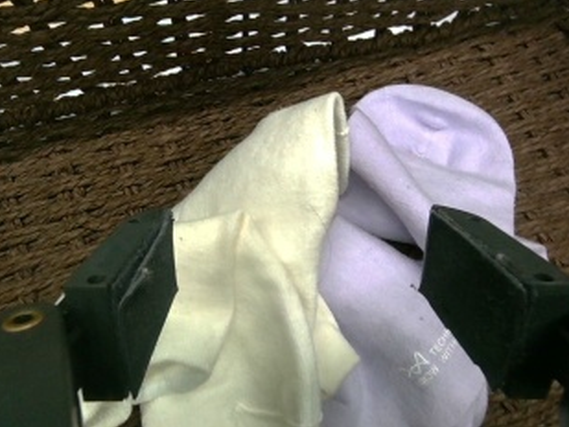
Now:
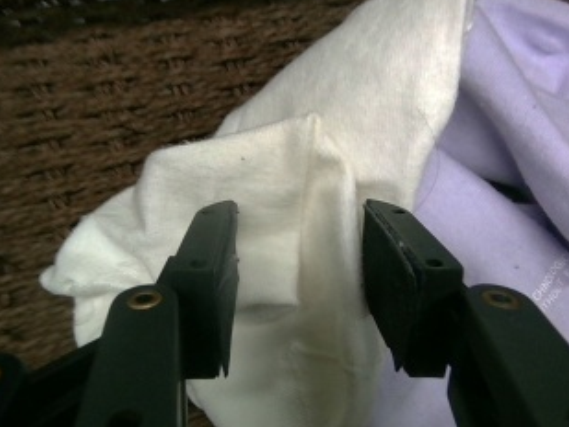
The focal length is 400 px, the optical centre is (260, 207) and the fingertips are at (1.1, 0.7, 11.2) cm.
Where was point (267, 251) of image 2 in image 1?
[203, 320]
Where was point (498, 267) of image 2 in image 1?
[405, 321]
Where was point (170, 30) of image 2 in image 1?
[119, 140]
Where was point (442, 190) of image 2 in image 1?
[352, 259]
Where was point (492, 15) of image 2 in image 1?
[385, 105]
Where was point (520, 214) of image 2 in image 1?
[420, 271]
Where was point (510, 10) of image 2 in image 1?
[400, 98]
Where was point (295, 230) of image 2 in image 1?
[226, 304]
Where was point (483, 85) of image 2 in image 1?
[368, 172]
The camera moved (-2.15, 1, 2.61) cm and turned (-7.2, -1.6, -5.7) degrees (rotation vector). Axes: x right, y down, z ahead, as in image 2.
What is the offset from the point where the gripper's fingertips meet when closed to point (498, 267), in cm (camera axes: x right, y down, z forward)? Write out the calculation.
Same point in image 1: (405, 321)
Lens distortion: small
Without the rotation = (405, 321) rotated by (7.2, 1.6, 5.7) degrees = (404, 283)
Parallax in x = 404 - 498 = -94 px
Pixels from centre = 404 - 260 = 144 px
Depth = (focal length * move right - pixels from centre * move ahead) / parallax = (400 * (-2.15) - 144 * 2.61) / (-94) = (-860 - 375.84) / (-94) = -1235.84 / (-94) = 13.1 cm
Right of the camera = (x - centre x) * depth / focal length = (498 - 260) * 13.1 / 400 = 7.8 cm
Down from the camera = (y - centre y) * depth / focal length = (267 - 207) * 13.1 / 400 = 2.0 cm
Offset = (right, down, depth) - fingertips = (7.8, 2.0, 13.1) - (1.1, 0.7, 11.2) = (6.7, 1.3, 1.9) cm
Would the fingertips close on that exact spot? no
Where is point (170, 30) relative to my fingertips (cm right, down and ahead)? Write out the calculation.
Same point in image 1: (119, 140)
Lens distortion: small
Without the rotation = (119, 140) rotated by (7.2, 1.6, 5.7) degrees = (137, 74)
Parallax in y = 74 - 30 = 44 px
Pixels from centre = 74 - 207 = -133 px
Depth = (focal length * move down - pixels from centre * move ahead) / parallax = (400 * 1 - (-133) * 2.61) / 44 = (400 - (-347.13)) / 44 = 747.13 / 44 = 17.0 cm
Right of the camera = (x - centre x) * depth / focal length = (170 - 260) * 17.0 / 400 = -3.8 cm
Down from the camera = (y - centre y) * depth / focal length = (30 - 207) * 17.0 / 400 = -7.5 cm
Offset = (right, down, depth) - fingertips = (-3.8, -7.5, 17.0) - (1.1, 0.7, 11.2) = (-4.9, -8.2, 5.8) cm
Would the fingertips close on that exact spot? no
